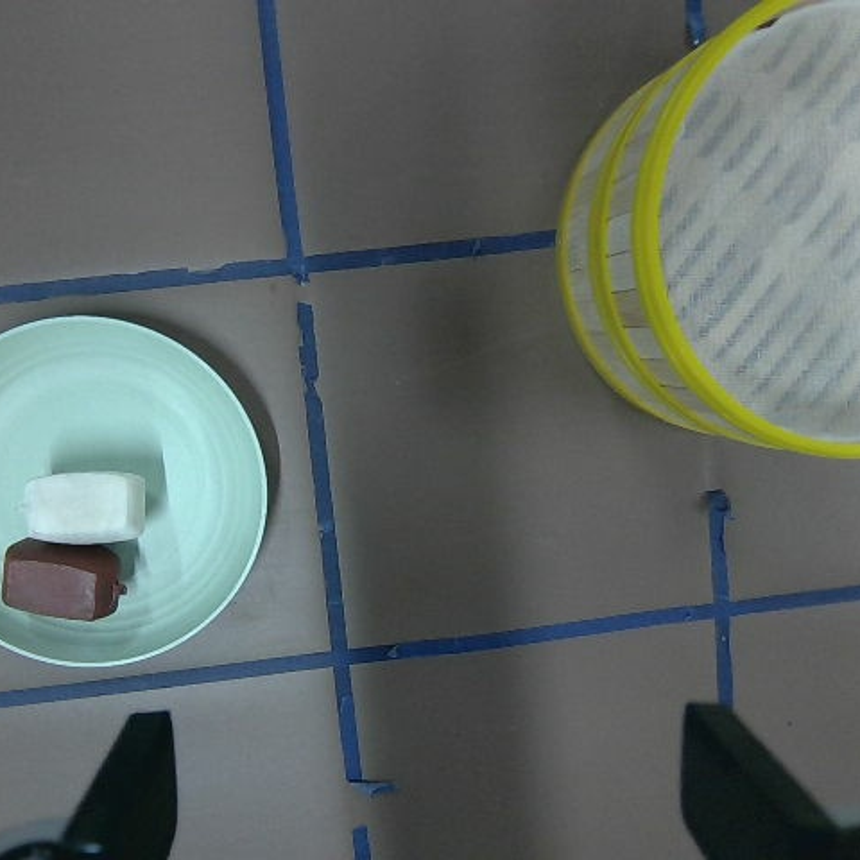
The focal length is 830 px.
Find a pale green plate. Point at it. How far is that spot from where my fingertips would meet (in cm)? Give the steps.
Where the fingertips would meet: pixel (422, 731), depth ~ 16.0 cm
Pale green plate: pixel (68, 393), depth ~ 48.0 cm
Forward = object depth - fingertip depth = 48.0 - 16.0 = 32.0 cm
Right of the fingertips ~ -17.9 cm
Down from the fingertips ~ -8.1 cm
Distance = sqrt(forward**2 + right**2 + down**2) = sqrt(32.0**2 + (-17.9)**2 + (-8.1)**2) = 37.6 cm
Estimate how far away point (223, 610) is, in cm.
47.9
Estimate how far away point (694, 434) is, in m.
0.51
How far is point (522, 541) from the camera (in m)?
0.51
